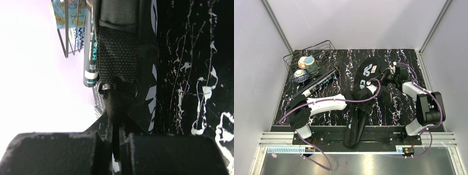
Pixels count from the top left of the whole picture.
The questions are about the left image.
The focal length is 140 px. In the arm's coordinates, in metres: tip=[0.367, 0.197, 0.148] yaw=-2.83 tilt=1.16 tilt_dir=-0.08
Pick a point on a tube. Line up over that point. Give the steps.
Tube: at (91, 54)
Where the gripper would land: (203, 81)
Gap right in the image ≈ -0.366 m
Gap up in the image ≈ -0.047 m (measured in the arm's xy plane; from this camera angle, the point appears above the landing spot)
Image right, in the arm's axes = (cos(yaw), sin(yaw)) = (cos(-2.83), sin(-2.83)) = (-0.952, -0.307)
Image up, in the arm's axes = (-sin(yaw), cos(yaw)) = (0.307, -0.952)
Move = gap right × image right + gap up × image up = -0.366 × (-0.952, -0.307) + (-0.047) × (0.307, -0.952) = (0.334, 0.157) m
New position = tip + move = (0.367, 0.197) + (0.334, 0.157) = (0.701, 0.354) m
Length of the move = √(0.334² + 0.157²) = 0.369 m
Lined up already (within 0.02 m)? 0.369 ≥ 0.02, so no
